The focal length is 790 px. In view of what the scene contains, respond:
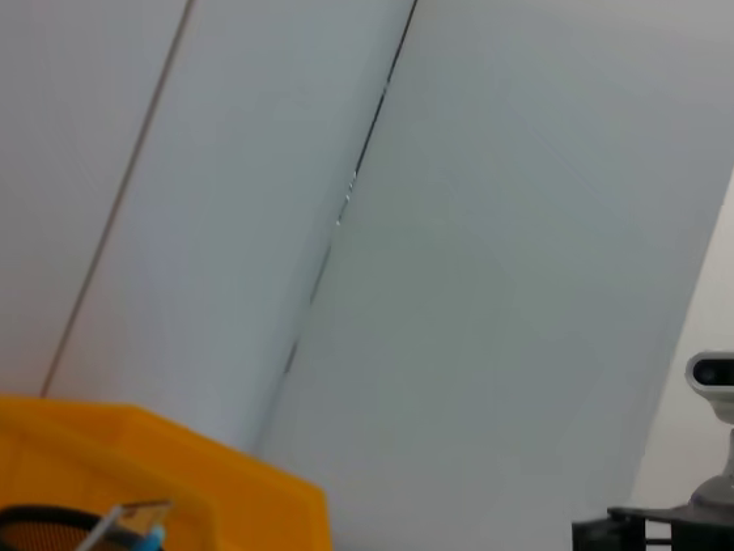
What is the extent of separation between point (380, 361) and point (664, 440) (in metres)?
1.877

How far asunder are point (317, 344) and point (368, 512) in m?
0.203

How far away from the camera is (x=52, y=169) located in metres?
0.519

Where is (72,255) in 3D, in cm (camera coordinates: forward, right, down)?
(55.8, -20.7, -1.4)

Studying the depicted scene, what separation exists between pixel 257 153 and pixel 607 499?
0.499 m

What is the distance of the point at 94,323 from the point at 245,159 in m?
0.212

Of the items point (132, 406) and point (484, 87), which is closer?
point (132, 406)

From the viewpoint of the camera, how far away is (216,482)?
1.910 feet

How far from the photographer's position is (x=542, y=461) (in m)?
0.863

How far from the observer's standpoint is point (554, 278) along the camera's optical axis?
891mm

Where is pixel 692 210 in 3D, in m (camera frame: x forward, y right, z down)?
(0.855, 0.342, -0.069)

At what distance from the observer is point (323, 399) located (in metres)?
0.955

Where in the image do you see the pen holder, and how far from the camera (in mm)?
(62, 550), 392 mm

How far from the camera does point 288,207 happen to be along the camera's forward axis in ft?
2.753

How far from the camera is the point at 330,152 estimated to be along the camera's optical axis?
0.887 m

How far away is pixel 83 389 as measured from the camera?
616mm

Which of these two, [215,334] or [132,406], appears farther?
[215,334]

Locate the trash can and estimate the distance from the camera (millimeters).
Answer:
[135, 479], 456 millimeters

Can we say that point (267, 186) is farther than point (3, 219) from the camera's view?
Yes
